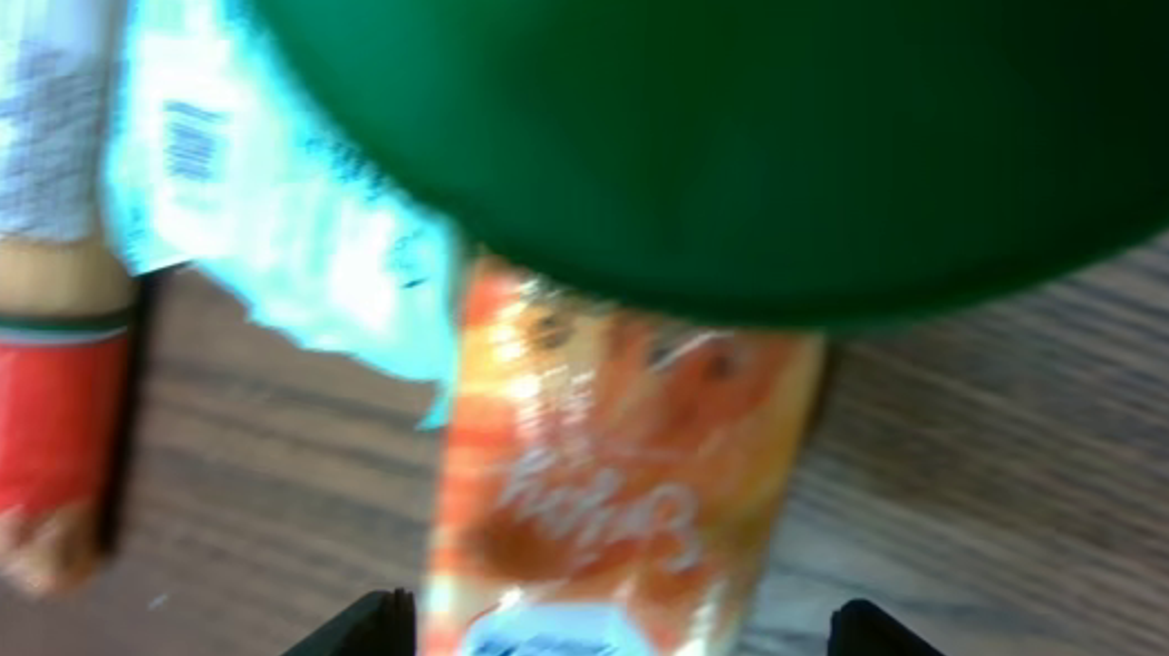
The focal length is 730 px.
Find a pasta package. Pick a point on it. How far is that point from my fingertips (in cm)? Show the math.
Where the fingertips would meet: pixel (619, 633), depth ≈ 9.5 cm
Pasta package: pixel (630, 422), depth ≈ 9.7 cm
Forward = object depth - fingertip depth = 9.7 - 9.5 = 0.2 cm
Right of the fingertips ≈ 0.1 cm
Down from the fingertips ≈ -2.7 cm
Straight-line distance = √(forward² + right² + down²) = √(0.2² + 0.1² + (-2.7)²) = 2.7 cm
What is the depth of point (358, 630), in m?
0.080
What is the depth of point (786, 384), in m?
0.092
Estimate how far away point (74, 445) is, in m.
0.148
